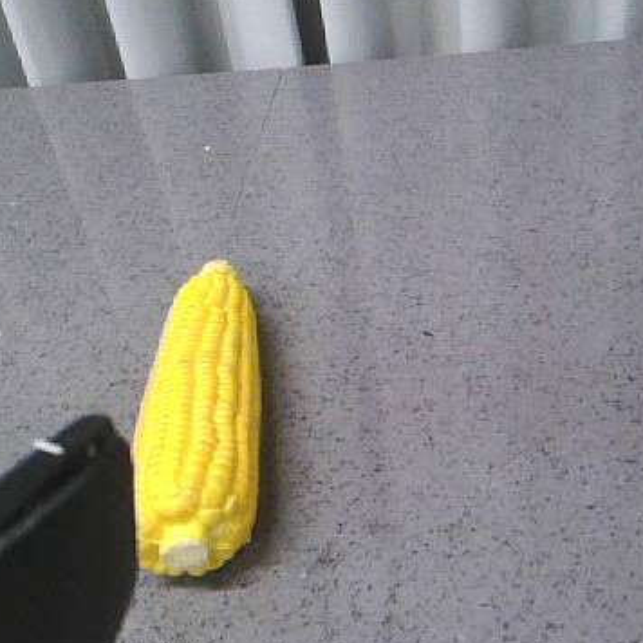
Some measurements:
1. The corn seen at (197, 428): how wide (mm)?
47 mm
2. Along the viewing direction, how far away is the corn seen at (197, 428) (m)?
0.340 m
